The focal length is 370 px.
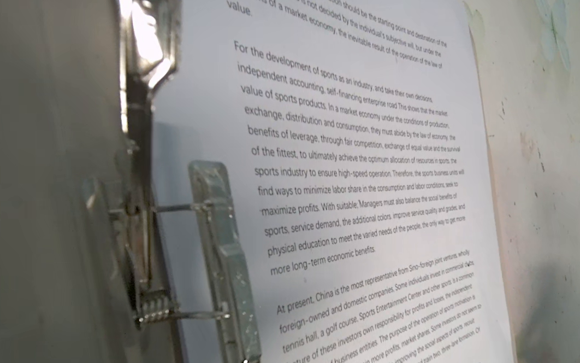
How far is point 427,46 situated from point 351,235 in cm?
12.8

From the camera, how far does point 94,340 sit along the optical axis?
0.095 m

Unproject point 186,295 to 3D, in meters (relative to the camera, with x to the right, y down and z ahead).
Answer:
(-0.031, 0.032, 0.110)

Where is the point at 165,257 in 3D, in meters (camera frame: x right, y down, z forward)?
(-0.036, 0.021, 0.110)

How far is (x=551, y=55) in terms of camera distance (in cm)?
37.3

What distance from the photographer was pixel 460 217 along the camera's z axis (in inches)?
8.54

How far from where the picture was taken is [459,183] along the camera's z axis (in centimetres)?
22.3

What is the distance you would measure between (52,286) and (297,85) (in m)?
0.105

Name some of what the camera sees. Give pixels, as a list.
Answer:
- clip [229,302]

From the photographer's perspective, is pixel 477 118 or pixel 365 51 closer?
pixel 365 51

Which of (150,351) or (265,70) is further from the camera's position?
(265,70)

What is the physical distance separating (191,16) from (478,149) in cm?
19.8

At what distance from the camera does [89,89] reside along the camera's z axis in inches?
4.35

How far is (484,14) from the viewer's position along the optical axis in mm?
285

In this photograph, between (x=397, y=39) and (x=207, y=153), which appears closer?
(x=207, y=153)

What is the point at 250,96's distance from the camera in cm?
14.1

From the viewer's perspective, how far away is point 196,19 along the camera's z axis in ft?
0.445

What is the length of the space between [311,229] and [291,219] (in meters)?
0.010
